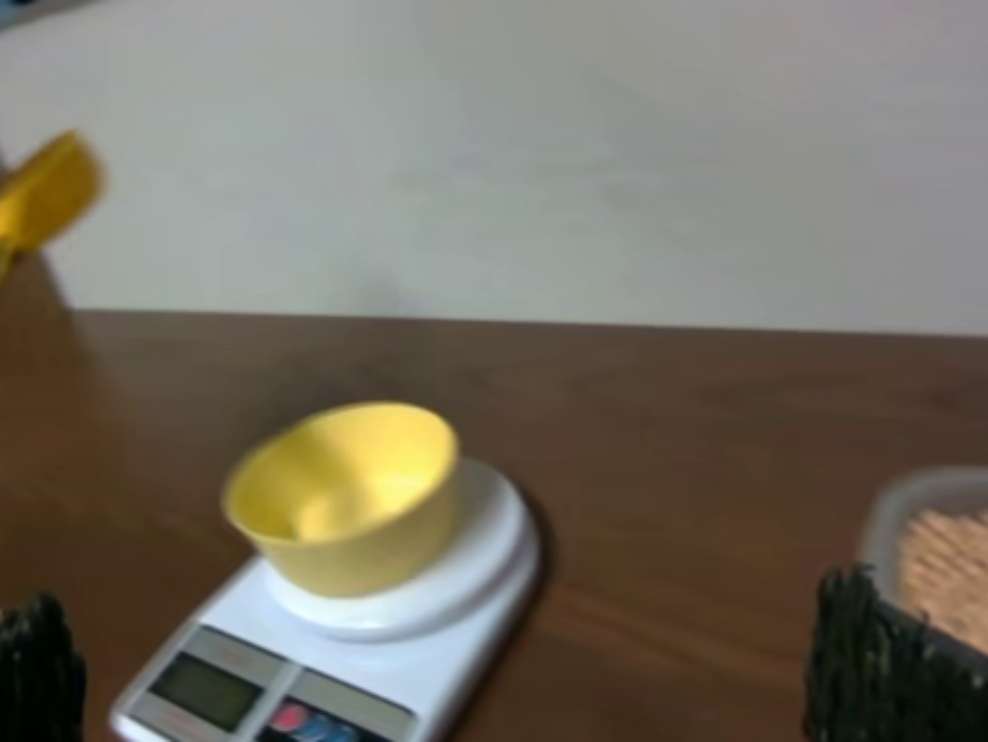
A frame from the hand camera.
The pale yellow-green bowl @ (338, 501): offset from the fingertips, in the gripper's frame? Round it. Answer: Shift 5 cm to the left, 15 cm down and 28 cm forward.
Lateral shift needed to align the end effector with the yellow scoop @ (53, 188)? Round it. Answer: Probably 16 cm to the left.
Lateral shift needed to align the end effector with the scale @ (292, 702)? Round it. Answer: Probably 6 cm to the left.
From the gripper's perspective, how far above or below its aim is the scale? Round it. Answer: Around 18 cm down, I think.
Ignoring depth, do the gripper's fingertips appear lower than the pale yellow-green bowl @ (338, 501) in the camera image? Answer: Yes.
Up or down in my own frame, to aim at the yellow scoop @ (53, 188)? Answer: I'd say up.
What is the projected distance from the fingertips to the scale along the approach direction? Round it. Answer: Approx. 17 cm.
